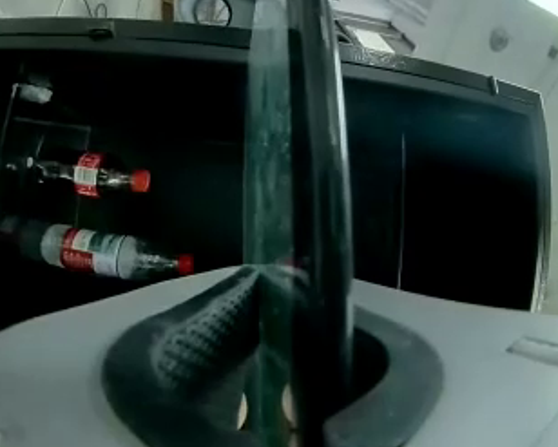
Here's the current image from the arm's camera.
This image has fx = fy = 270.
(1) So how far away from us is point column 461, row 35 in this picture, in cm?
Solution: About 206.1 cm
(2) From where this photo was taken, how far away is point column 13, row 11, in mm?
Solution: About 373 mm
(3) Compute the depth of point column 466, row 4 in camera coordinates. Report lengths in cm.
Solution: About 184.3 cm
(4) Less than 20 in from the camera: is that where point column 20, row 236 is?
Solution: Yes
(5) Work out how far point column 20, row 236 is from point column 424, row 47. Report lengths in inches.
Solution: About 134.6 in
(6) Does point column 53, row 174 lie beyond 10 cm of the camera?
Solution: Yes
